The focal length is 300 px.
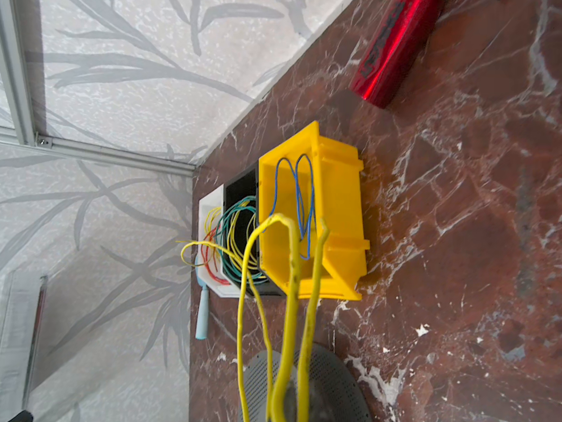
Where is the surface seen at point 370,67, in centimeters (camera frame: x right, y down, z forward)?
(9.3, -13.8, 31.2)

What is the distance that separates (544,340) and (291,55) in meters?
0.526

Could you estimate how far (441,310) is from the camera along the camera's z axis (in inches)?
10.60

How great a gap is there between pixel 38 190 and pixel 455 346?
0.930m

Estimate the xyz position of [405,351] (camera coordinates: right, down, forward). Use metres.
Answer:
(0.125, 0.133, 0.295)

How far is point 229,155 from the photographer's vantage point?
2.354 feet

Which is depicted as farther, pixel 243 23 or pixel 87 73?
pixel 87 73

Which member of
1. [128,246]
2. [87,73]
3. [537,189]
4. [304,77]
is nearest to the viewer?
[537,189]

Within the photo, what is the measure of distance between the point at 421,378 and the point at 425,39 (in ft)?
1.031

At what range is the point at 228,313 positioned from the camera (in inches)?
25.46

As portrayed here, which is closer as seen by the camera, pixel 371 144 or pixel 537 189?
pixel 537 189

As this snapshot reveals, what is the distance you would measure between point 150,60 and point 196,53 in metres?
0.085

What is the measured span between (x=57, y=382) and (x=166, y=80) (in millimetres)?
687

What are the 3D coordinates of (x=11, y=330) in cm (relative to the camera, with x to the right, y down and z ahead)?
(-56.1, 23.5, 65.7)

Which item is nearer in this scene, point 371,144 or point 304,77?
point 371,144

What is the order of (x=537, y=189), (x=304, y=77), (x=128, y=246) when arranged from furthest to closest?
(x=128, y=246), (x=304, y=77), (x=537, y=189)

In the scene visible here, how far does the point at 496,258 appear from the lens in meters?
0.236

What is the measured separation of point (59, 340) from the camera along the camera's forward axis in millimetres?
742

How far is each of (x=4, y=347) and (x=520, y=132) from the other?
0.930 m

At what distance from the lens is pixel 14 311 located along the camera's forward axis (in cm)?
65.5

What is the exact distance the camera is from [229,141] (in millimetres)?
725

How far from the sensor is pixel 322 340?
0.396 meters

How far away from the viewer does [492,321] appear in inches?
9.21
